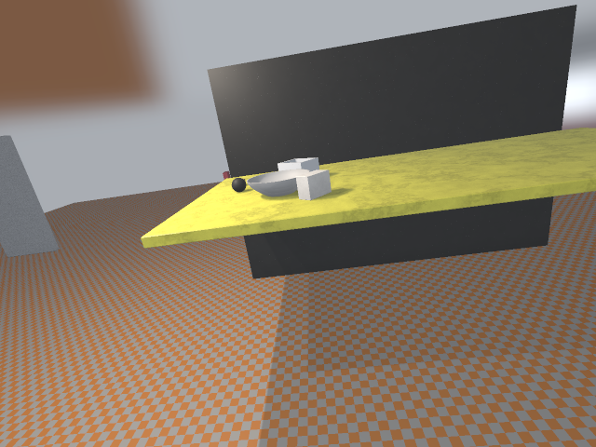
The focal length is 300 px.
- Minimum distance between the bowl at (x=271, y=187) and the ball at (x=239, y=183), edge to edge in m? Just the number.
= 0.072
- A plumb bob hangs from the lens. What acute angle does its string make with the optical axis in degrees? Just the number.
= 72
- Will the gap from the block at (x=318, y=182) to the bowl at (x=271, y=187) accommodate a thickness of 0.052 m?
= No
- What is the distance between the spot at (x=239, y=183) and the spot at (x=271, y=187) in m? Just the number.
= 0.226
